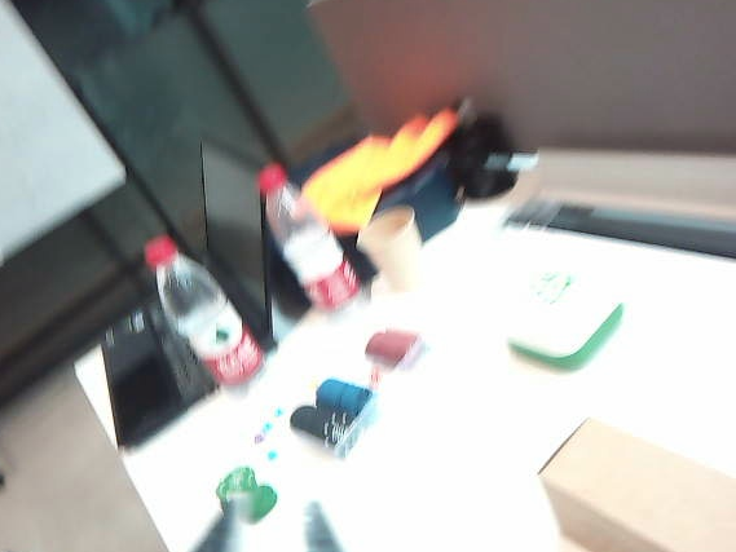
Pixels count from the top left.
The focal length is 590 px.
In the wrist camera view, aligning the jaws with the box at column 648, row 509 takes a move of 193 mm right and 220 mm down.
Along the tool axis, the box at column 648, row 509 sits beyond the tool tip by 164 mm.
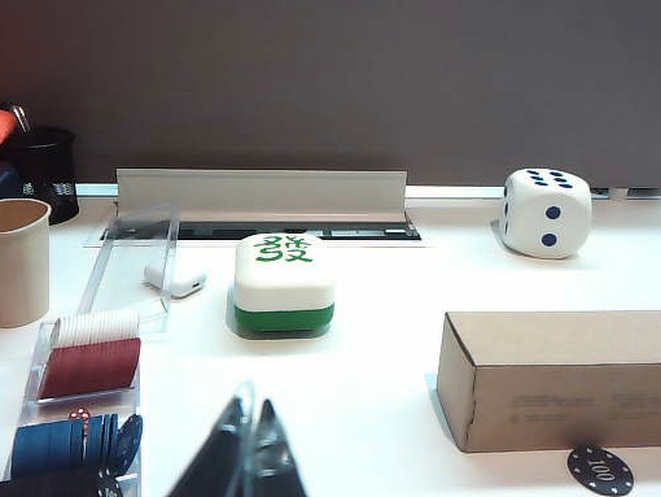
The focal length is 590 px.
In the wrist camera view, aligning the jaws with the black chip at column 599, row 470 takes a move of 192 mm right and 256 mm down.
Along the tool axis, the black chip at column 599, row 470 sits beyond the tool tip by 176 mm.
